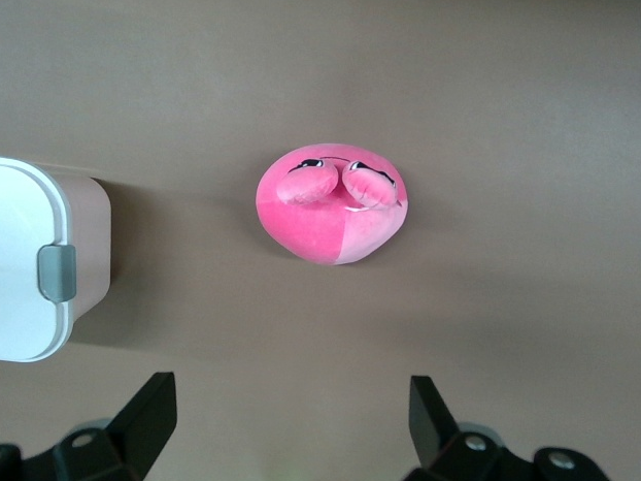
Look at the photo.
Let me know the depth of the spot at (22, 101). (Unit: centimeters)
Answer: The depth is 55.3 centimeters.
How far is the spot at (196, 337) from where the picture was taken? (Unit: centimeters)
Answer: Estimated at 61.1 centimeters.
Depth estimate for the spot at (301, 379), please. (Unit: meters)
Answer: Around 0.617 meters.
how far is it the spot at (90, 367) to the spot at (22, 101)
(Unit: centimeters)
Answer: I get 40.5 centimeters.
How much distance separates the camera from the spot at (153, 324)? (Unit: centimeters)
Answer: Estimated at 60.9 centimeters.
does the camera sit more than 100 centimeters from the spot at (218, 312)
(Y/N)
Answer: N
